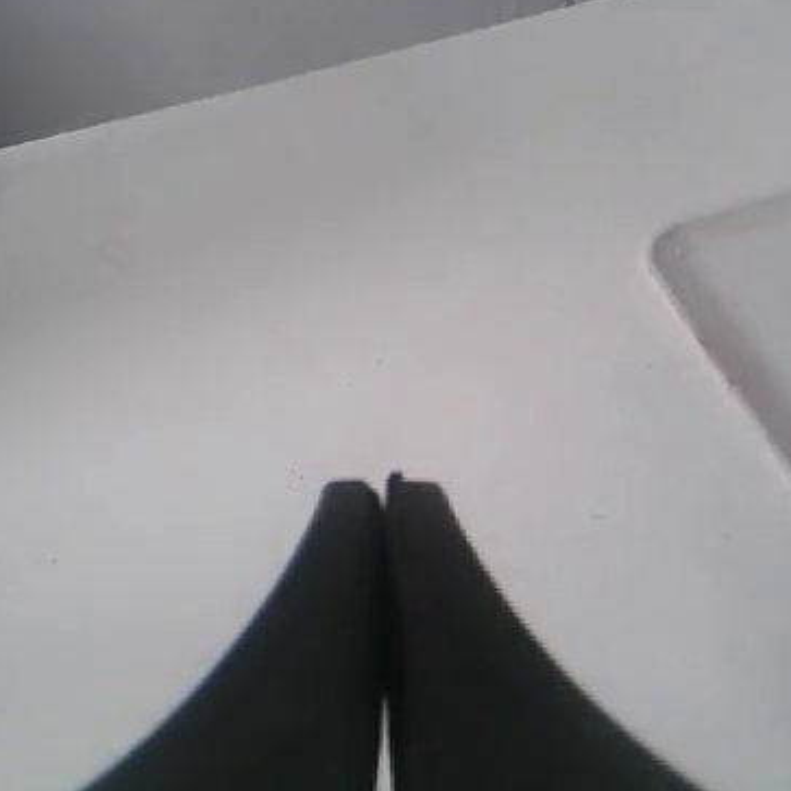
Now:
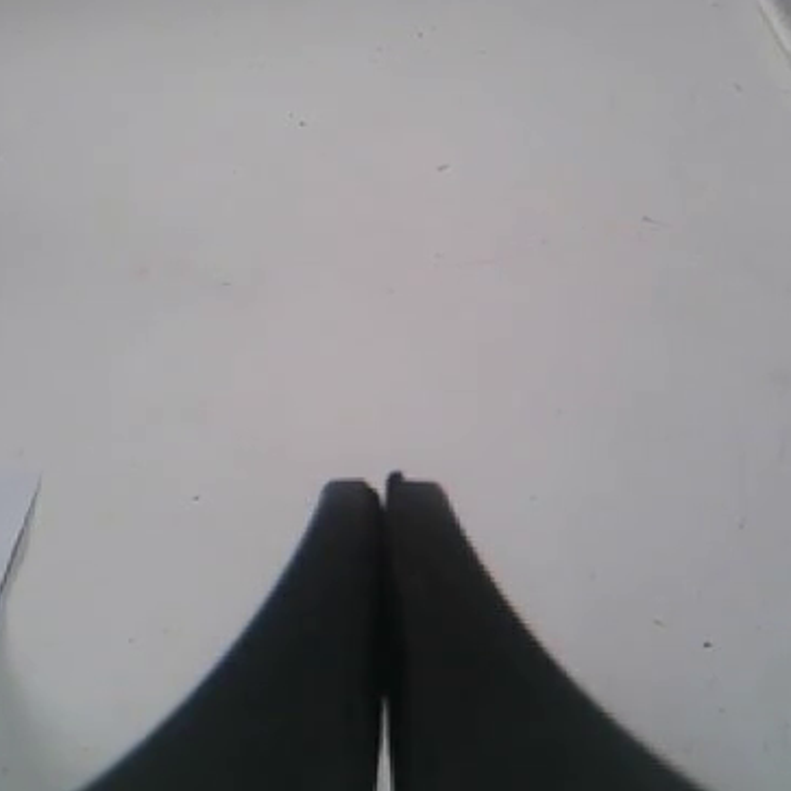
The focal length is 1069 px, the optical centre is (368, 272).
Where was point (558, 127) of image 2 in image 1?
[508, 438]
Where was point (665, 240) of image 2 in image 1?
[612, 539]
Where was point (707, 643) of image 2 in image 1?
out of view
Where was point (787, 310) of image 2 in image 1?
[718, 591]
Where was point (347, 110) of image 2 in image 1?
[335, 456]
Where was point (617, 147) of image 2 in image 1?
[559, 449]
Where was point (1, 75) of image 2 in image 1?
[45, 482]
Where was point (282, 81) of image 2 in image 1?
[276, 437]
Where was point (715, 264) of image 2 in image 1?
[655, 555]
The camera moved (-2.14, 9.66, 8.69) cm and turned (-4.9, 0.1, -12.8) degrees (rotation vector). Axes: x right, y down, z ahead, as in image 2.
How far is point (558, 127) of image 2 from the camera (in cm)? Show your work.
Match in image 1: (508, 438)
Lens distortion: small
Without the rotation = (508, 438) rotated by (4.9, -0.1, 12.8) degrees = (475, 372)
Parallax in y = 372 - 127 = 245 px
Pixels from centre = 372 - 272 = 100 px
Depth = (focal length · move down - pixels from centre · move ahead) / parallax = (1069 · 9.66 - 100 · 8.69) / 245 = (10326.54 - 869) / 245 = 9457.54 / 245 = 38.6 cm
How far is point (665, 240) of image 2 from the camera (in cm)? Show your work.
Match in image 1: (612, 539)
Lens distortion: small
Without the rotation = (612, 539) rotated by (4.9, -0.1, 12.8) degrees = (551, 490)
Parallax in y = 490 - 240 = 250 px
Pixels from centre = 490 - 272 = 218 px
Depth = (focal length · move down - pixels from centre · move ahead) / parallax = (1069 · 9.66 - 218 · 8.69) / 250 = (10326.54 - 1894.42) / 250 = 8432.12 / 250 = 33.7 cm
